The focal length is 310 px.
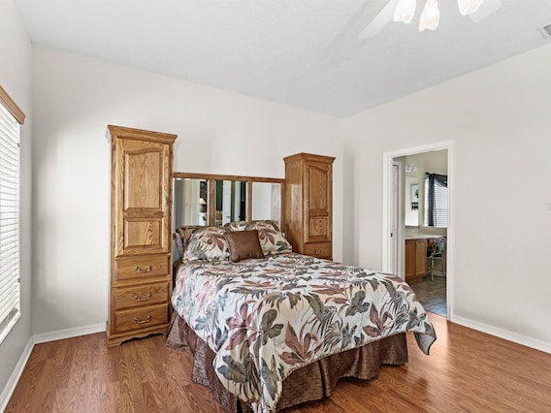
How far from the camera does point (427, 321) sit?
2.41 metres

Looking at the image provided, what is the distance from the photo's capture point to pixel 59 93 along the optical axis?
2.91 m

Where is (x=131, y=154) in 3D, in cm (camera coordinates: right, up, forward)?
(-132, 48, 279)

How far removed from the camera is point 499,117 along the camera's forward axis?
10.2ft

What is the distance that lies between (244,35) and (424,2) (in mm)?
1404

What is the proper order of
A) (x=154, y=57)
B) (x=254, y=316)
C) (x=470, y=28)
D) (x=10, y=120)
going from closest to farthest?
(x=254, y=316) → (x=10, y=120) → (x=470, y=28) → (x=154, y=57)

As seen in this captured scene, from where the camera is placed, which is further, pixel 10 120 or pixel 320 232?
pixel 320 232

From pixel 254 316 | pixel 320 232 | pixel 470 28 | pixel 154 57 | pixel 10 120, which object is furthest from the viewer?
pixel 320 232

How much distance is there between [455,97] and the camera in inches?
137

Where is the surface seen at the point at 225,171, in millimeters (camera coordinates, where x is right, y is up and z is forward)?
(-625, 443, 3824)

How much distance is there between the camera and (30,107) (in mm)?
2695

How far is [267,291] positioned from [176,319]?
1284 mm

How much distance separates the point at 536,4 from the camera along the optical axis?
2243 mm

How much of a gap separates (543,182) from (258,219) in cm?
292

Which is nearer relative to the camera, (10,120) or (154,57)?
(10,120)

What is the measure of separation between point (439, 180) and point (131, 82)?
5.64 meters

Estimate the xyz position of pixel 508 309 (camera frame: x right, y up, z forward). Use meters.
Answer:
(2.28, -1.01, 3.02)

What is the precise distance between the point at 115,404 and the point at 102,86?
2.85 metres

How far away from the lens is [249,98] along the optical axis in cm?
405

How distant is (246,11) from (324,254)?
9.50 ft

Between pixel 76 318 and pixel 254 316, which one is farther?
pixel 76 318

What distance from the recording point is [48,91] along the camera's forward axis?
113 inches

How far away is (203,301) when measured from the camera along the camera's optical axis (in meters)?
2.27
